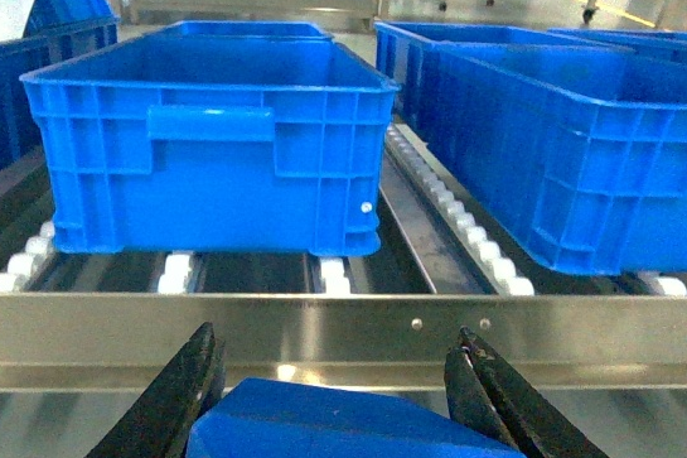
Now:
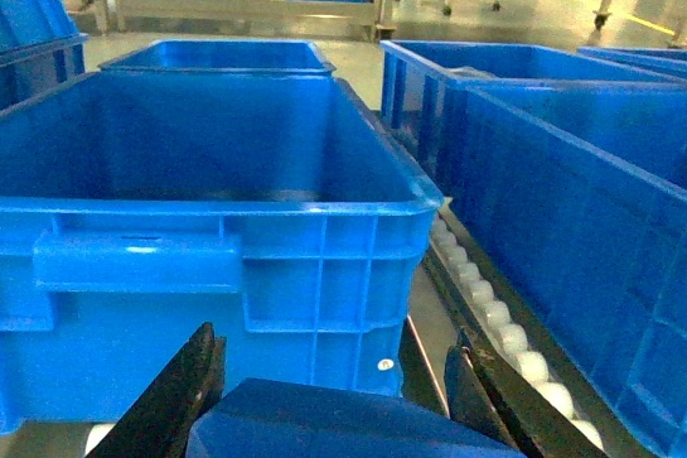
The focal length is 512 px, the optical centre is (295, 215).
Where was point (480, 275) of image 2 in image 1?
[445, 187]
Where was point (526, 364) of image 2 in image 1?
[472, 234]
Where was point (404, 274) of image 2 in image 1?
[377, 139]
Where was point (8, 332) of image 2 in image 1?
[121, 176]
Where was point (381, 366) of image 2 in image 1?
[363, 208]
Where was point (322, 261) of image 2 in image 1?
[324, 125]
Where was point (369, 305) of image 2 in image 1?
[355, 160]
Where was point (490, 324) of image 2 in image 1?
[450, 216]
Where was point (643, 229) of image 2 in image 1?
[540, 118]
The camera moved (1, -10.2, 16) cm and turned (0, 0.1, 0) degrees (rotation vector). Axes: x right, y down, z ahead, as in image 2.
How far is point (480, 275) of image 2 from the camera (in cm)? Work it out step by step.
In image 1: (445, 187)
Lens distortion: small
With the camera's turn undone = (445, 187) rotated by (0, -0.1, 0) degrees = (444, 187)
Disparity in y = 187 - 275 = -88 px
Pixels from centre = 187 - 215 = -28 px
Depth = (focal length * move down - pixels from centre * move ahead) / disparity = (512 * (-10.2) - (-28) * 16) / (-88) = (-5222.4 - (-448)) / (-88) = -4774.4 / (-88) = 54.3 cm
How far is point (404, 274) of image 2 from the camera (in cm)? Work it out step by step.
In image 1: (377, 139)
Lens distortion: small
With the camera's turn undone = (377, 139) rotated by (0, -0.1, 0) degrees = (376, 139)
Disparity in y = 139 - 274 = -135 px
Pixels from centre = 139 - 215 = -76 px
Depth = (focal length * move down - pixels from centre * move ahead) / disparity = (512 * (-10.2) - (-76) * 16) / (-135) = (-5222.4 - (-1216)) / (-135) = -4006.4 / (-135) = 29.7 cm
